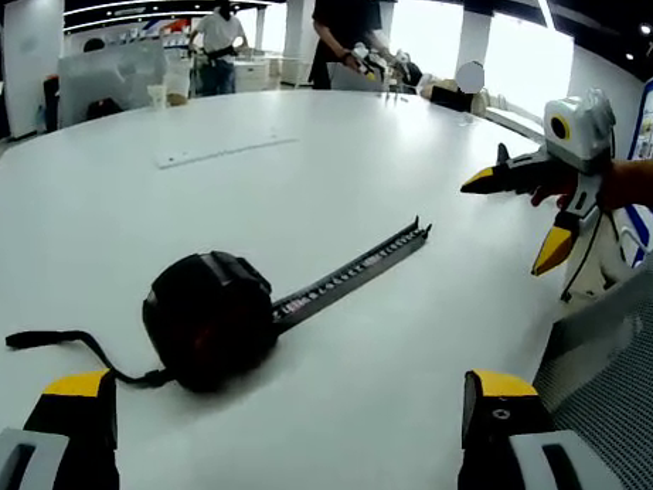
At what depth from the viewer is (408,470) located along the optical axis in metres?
0.162

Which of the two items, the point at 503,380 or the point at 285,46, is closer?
the point at 503,380

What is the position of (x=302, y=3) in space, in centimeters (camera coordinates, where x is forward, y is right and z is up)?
(452.7, -35.7, 480.5)

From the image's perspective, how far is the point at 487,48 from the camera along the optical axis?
390.0 centimetres

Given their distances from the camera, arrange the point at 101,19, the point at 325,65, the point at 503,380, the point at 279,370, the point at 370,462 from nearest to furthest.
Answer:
the point at 503,380, the point at 370,462, the point at 279,370, the point at 325,65, the point at 101,19

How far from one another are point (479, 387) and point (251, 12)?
7.235 meters

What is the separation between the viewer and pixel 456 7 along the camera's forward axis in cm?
383.0

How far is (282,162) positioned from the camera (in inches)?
21.17

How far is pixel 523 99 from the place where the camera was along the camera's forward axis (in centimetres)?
389.2

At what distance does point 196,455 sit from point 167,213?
307mm

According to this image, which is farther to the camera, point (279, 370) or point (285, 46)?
point (285, 46)

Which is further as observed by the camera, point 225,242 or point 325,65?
point 325,65

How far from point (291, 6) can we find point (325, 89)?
16.730ft

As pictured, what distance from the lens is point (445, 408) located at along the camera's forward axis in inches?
8.00

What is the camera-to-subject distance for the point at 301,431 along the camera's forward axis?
7.06 inches

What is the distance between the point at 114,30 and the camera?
359.3 centimetres

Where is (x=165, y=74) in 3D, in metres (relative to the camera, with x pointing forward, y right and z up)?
(0.808, -0.551, 0.598)

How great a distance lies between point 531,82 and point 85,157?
5754 mm

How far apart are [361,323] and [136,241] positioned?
0.270m

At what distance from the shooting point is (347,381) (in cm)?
21.9

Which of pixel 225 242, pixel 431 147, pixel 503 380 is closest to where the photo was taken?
pixel 503 380

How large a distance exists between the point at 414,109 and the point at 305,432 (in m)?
1.482

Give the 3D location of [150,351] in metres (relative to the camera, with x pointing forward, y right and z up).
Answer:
(0.199, -0.138, -0.087)
